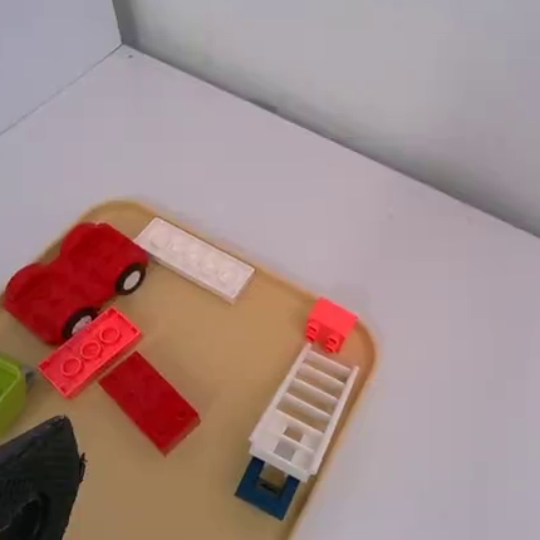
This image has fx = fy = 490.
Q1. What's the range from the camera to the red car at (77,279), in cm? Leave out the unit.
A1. 35.4

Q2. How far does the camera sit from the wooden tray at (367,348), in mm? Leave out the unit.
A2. 378

